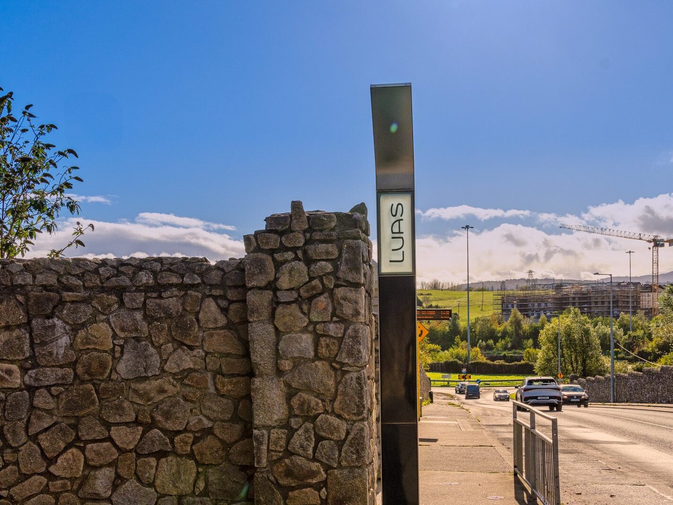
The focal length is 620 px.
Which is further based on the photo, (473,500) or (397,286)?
(473,500)

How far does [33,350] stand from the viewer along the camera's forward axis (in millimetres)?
5895

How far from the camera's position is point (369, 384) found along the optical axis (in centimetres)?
600

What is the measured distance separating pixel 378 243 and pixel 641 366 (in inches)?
1994

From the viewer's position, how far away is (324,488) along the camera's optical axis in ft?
18.1

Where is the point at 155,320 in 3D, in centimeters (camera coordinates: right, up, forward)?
(-174, -65, 595)

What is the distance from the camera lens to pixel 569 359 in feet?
206

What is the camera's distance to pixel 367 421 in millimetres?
5578

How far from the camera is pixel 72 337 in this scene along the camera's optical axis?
5.93m

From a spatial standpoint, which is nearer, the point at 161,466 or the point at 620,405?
the point at 161,466

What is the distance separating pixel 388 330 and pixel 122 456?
2819 mm

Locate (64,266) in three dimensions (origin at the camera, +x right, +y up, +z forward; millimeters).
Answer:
(-2628, -137, 5949)

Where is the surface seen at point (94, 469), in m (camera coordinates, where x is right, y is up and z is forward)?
(-2.32, -2.08, 5.90)

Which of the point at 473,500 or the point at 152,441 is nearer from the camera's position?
the point at 152,441

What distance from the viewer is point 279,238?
573 cm

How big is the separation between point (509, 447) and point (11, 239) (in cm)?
1018

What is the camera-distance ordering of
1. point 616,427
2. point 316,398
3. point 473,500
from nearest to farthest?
point 316,398 → point 473,500 → point 616,427

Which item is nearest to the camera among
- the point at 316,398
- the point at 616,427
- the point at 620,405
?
the point at 316,398

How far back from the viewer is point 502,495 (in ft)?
25.1

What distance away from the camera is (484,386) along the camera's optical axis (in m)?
68.3

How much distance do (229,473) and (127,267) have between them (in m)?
2.22

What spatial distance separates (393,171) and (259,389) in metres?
2.44

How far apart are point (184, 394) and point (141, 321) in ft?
2.67
